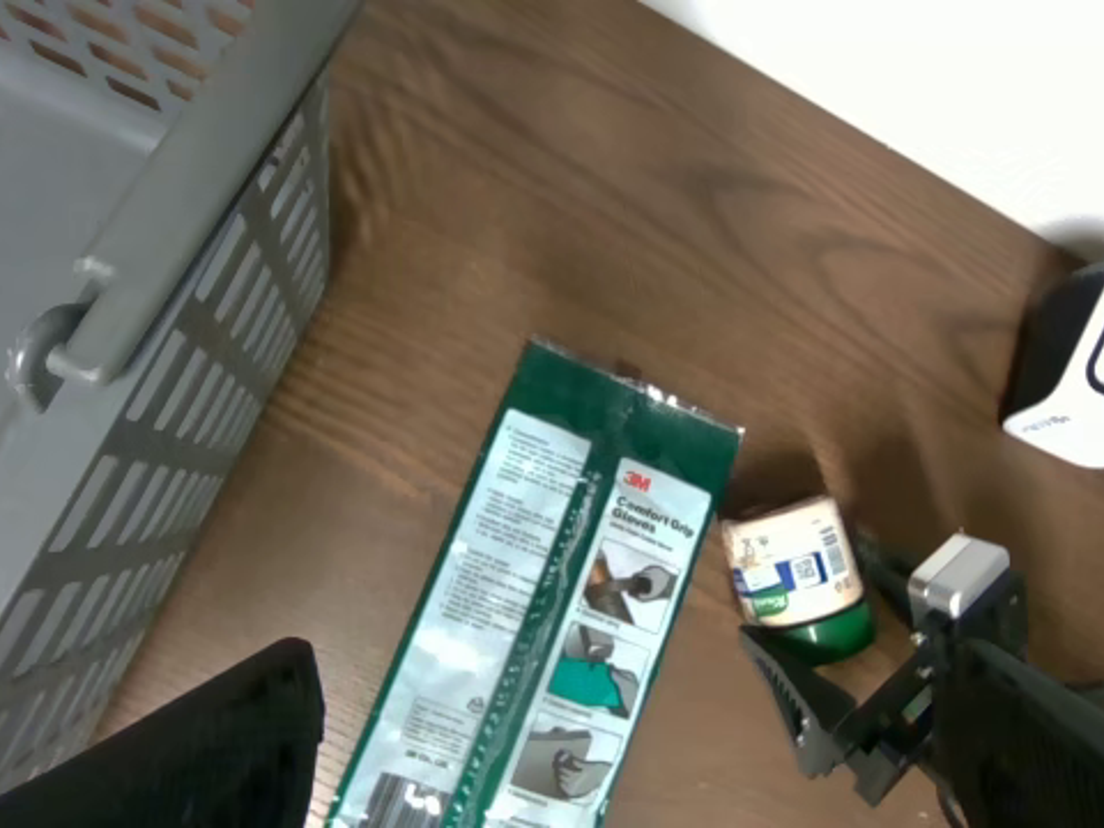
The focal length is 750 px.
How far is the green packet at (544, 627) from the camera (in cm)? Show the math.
Real size: about 13.6 cm
Endpoints: (429, 580), (656, 674)
Apparent size = sqrt((656 - 429)^2 + (674 - 580)^2) = 246 px
Distance from the camera = focal length * real size / apparent size = 750 * 13.6 / 246 = 41.5 cm
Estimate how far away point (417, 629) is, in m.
0.391
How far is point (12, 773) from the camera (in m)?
0.239
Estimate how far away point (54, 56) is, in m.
0.354
